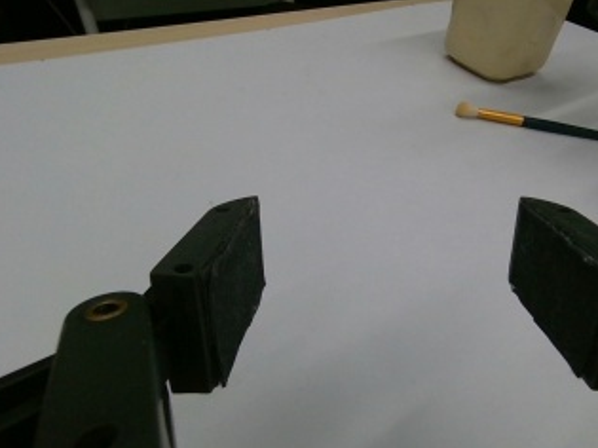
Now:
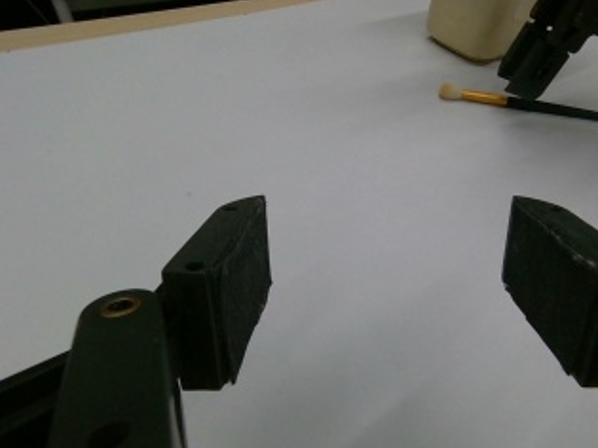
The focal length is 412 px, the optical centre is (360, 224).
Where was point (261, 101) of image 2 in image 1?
[281, 114]
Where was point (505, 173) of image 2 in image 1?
[521, 192]
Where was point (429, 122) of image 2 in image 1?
[446, 139]
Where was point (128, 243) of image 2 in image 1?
[149, 248]
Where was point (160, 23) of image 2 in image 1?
[185, 36]
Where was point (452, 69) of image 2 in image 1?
[469, 88]
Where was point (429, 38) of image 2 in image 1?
[447, 57]
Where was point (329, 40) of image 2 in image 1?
[348, 57]
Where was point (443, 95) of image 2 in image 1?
[459, 114]
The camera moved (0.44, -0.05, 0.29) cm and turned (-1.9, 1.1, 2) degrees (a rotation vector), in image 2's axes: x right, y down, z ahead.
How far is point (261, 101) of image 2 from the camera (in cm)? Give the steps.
In image 1: (281, 114)
Lens distortion: small
With the camera's turn undone = (281, 114) rotated by (1.9, -1.1, -2) degrees = (268, 102)
Shift in x = 268 - 261 = 7 px, too small to triangulate
Depth ≈ 29.5 cm
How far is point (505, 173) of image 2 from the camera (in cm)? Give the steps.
In image 1: (521, 192)
Lens distortion: small
With the camera's turn undone = (521, 192) rotated by (1.9, -1.1, -2) degrees = (511, 173)
Shift in x = 511 - 505 = 6 px, too small to triangulate
Depth ≈ 26.1 cm
